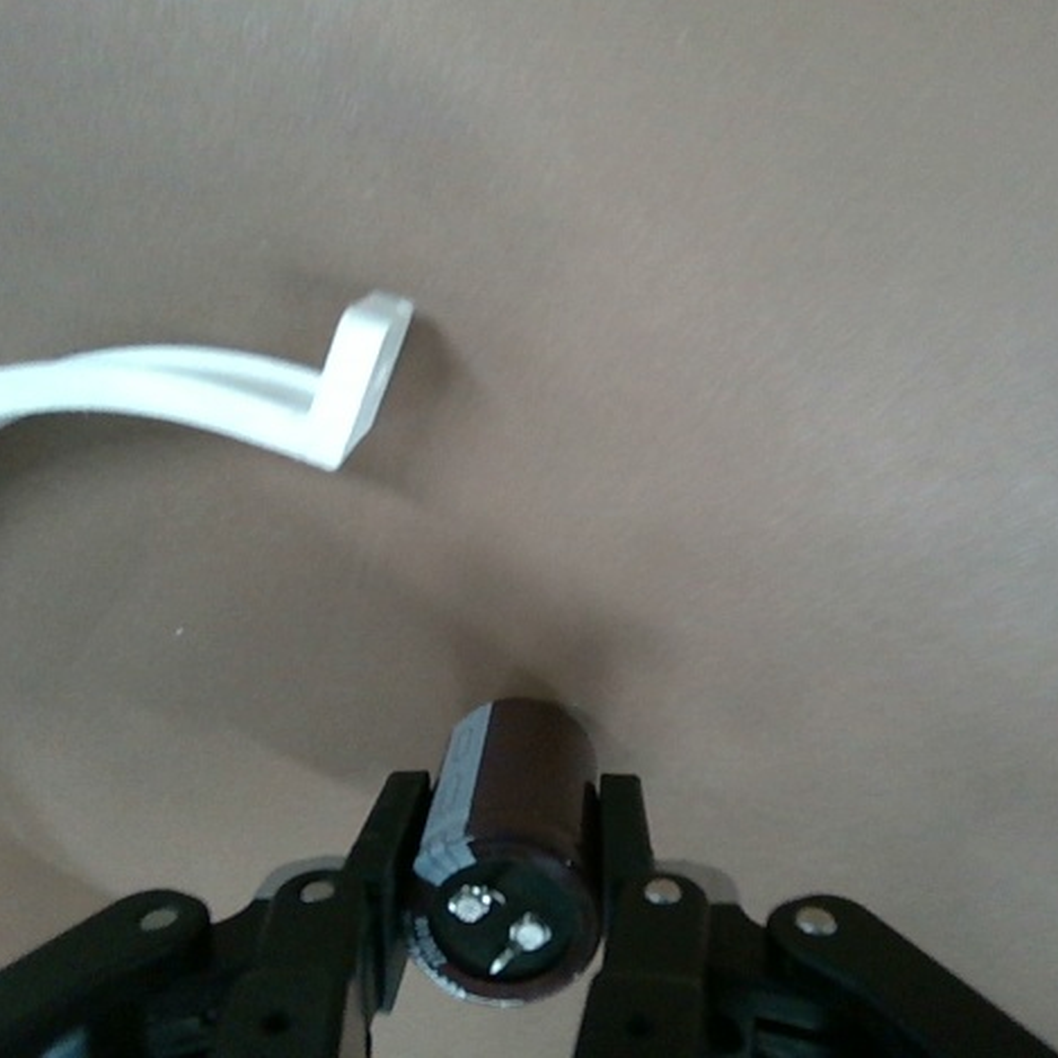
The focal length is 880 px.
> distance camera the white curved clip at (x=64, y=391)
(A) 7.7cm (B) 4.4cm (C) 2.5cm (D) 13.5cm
(D)
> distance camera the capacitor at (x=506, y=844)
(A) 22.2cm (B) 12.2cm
(B)
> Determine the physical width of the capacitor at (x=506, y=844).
2.6cm
